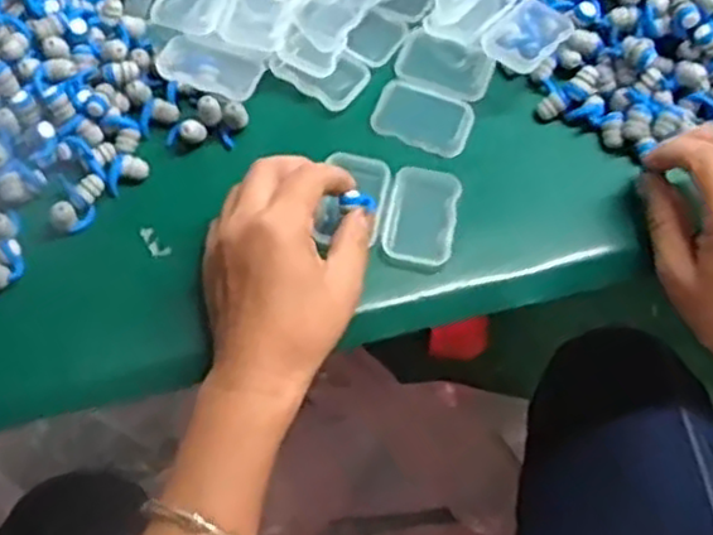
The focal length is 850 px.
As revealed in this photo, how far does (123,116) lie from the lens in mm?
469

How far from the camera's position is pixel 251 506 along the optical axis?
37.1 centimetres

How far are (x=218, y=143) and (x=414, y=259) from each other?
13.1cm

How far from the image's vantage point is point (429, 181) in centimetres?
46.9

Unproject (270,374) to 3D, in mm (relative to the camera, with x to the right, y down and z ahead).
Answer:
(-39, 47, 379)

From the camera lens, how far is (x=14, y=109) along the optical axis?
0.45 meters

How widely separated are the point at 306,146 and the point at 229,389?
0.17m

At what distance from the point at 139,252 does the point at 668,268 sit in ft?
0.92

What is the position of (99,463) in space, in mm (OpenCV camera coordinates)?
(-316, 239, 1029)

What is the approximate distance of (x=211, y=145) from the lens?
481mm

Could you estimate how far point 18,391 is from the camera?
0.44m

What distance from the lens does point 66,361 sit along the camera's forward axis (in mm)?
442

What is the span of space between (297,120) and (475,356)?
2.595ft

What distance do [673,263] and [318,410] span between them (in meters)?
0.46

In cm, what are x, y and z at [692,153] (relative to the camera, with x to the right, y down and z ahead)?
(16.3, -5.6, 42.4)

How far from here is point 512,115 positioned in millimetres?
515

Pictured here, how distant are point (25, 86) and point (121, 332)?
14.6cm

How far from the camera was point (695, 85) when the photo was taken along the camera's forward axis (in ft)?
1.60
